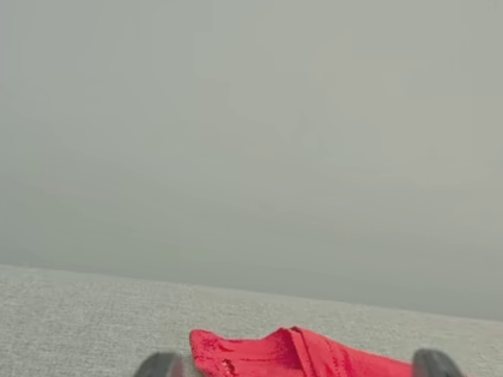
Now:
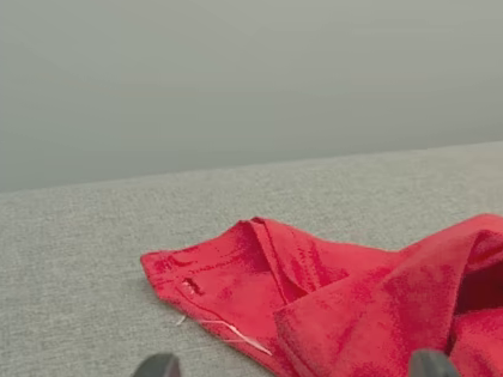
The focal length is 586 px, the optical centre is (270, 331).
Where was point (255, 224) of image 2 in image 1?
[294, 333]
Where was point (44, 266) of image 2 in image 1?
[101, 328]
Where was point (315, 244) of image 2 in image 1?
[349, 355]
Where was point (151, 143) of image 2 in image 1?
[220, 271]
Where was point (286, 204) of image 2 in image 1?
[328, 328]
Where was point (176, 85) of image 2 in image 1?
[254, 227]
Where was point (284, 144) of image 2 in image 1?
[339, 297]
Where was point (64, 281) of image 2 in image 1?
[114, 343]
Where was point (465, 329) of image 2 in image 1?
out of view
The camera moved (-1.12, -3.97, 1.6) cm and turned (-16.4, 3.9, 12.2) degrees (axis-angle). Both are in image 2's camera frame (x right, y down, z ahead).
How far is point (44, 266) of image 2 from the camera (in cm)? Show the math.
Match in image 1: (101, 328)
Lens distortion: small
Corrected for the turn = (101, 328) rotated by (16.4, -3.9, -12.2) degrees = (35, 198)
Shift in y = 198 − 266 = -68 px
Pixels from centre = 198 − 331 = -133 px
Depth = (focal length × move down − pixels from centre × move ahead) / shift = (586 × (-3.97) − (-133) × 1.6) / (-68) = (-2326.42 − (-212.8)) / (-68) = -2113.62 / (-68) = 31.1 cm
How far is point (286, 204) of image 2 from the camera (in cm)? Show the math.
Match in image 1: (328, 328)
Lens distortion: small
Corrected for the turn = (328, 328) rotated by (16.4, -3.9, -12.2) degrees = (269, 148)
Shift in y = 148 − 204 = -56 px
Pixels from centre = 148 − 331 = -183 px
Depth = (focal length × move down − pixels from centre × move ahead) / shift = (586 × (-3.97) − (-183) × 1.6) / (-56) = (-2326.42 − (-292.8)) / (-56) = -2033.62 / (-56) = 36.3 cm
